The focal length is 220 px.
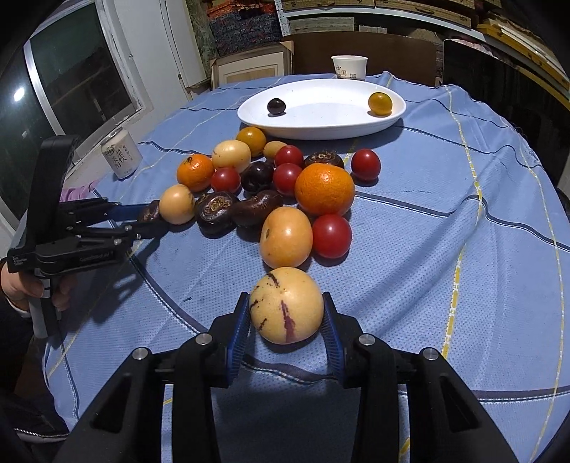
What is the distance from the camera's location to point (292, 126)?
21.1cm

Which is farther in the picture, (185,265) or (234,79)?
(234,79)

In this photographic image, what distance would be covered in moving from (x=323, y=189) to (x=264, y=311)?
9.1 cm

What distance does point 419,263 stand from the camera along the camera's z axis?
120 millimetres

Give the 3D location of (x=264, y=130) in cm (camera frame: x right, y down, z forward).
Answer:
(-2.7, -13.4, 23.6)

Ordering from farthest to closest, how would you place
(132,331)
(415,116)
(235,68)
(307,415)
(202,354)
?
(235,68) → (415,116) → (132,331) → (307,415) → (202,354)

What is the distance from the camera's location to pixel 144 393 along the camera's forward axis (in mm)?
45

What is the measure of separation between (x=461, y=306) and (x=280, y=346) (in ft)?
0.421

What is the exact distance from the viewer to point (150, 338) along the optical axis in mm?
139

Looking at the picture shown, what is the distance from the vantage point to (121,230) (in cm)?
15.2

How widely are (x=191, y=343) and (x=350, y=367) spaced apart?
0.058 m

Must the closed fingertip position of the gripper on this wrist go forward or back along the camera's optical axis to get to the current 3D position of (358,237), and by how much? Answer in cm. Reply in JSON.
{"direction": "forward", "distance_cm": 3.4}

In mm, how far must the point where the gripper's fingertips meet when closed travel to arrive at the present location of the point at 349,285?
45

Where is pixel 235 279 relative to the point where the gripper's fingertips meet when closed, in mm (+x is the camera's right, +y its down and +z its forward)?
(-40, -9, 32)

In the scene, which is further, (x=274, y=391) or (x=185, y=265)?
(x=185, y=265)

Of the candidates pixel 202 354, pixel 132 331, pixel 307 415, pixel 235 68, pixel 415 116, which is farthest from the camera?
pixel 235 68

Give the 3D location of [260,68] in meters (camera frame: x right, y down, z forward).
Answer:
(-0.166, -1.101, 1.051)

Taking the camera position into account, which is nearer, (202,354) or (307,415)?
(202,354)

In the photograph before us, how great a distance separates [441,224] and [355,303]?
0.103 meters

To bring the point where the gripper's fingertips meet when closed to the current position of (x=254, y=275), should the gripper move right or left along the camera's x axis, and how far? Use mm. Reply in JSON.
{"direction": "left", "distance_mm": 25}

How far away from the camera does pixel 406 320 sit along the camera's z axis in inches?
4.68

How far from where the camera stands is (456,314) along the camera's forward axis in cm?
11.1

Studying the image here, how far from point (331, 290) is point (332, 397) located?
7.0cm

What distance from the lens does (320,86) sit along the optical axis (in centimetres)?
34.5

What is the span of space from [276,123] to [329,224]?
0.743 ft

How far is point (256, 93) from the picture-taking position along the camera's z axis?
458mm

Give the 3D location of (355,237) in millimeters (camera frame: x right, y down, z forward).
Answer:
(53, -4, 164)
